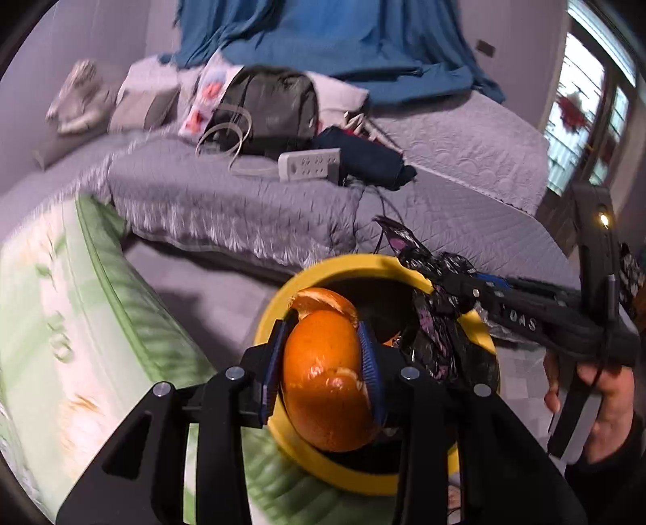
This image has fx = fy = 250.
From where the picture was taken, point x=168, y=341 is about 19.8 centimeters away.
From where the picture was taken, point x=296, y=137 is about 77.5 centimeters away.
The camera is separated from point x=454, y=213 by 71.6 centimeters.
In the depth comparison of point x=401, y=315 and point x=202, y=266, the closer one is point x=401, y=315.
